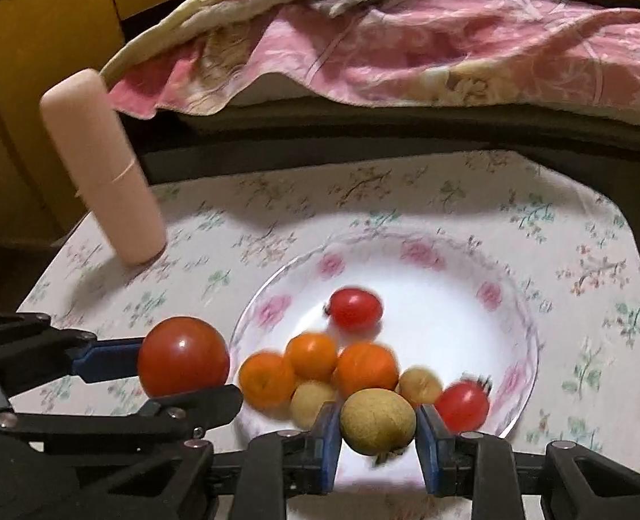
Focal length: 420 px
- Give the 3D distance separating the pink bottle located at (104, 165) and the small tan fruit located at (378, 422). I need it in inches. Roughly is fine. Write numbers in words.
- Twelve inches
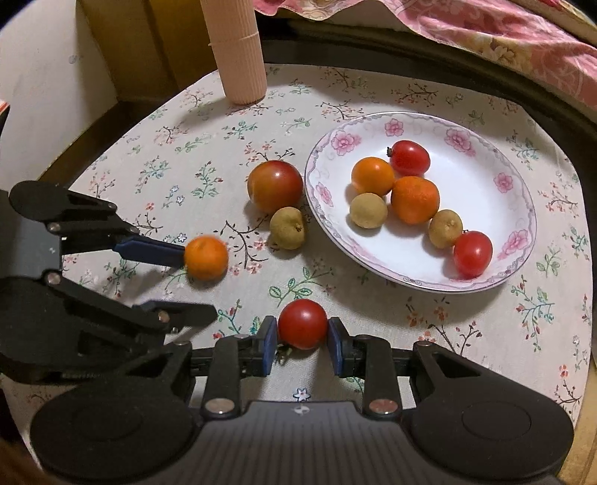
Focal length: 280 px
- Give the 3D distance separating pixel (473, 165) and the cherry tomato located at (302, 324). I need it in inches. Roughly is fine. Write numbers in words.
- Eight inches
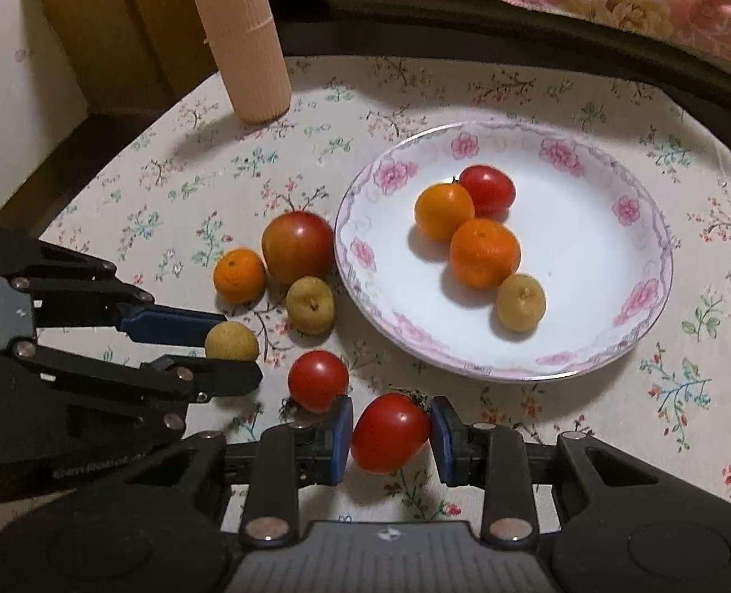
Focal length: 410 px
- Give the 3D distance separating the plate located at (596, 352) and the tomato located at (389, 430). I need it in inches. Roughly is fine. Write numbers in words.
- Four inches
